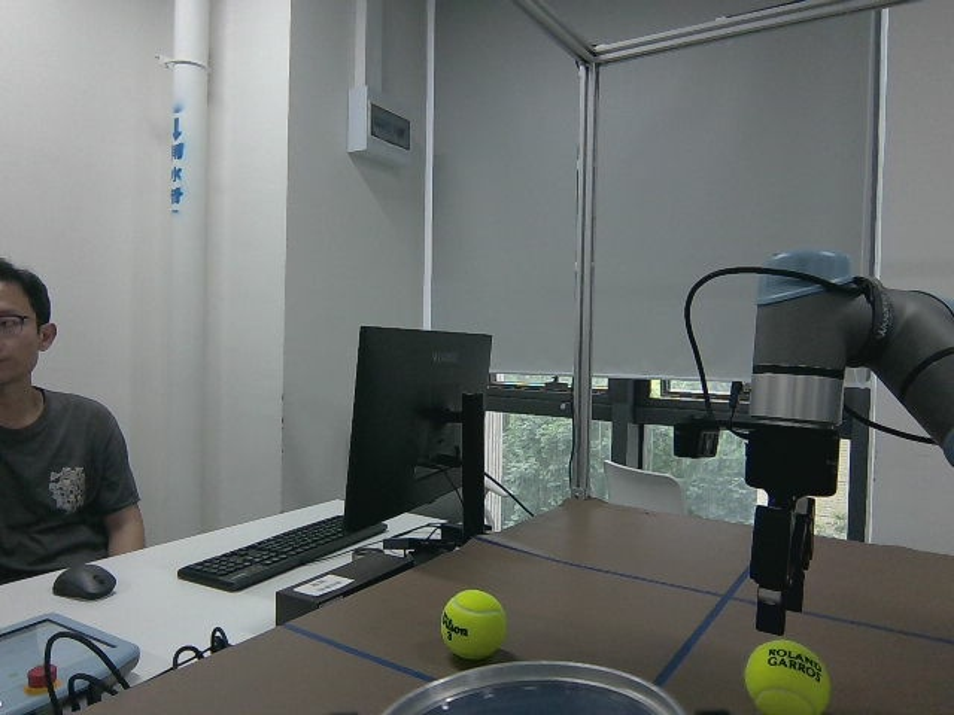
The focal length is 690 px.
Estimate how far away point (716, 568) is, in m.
1.02
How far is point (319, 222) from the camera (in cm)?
254.3
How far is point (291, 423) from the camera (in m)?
2.46
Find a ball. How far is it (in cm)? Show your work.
Position in the image: (786, 678)
Endpoints: (744, 677), (829, 677)
Apparent span = 829 - 744 = 85 px
Actual span ~ 7.0 cm
Distance = focal length * actual span / apparent span = 690 * 7.0 / 85 = 56.8 cm
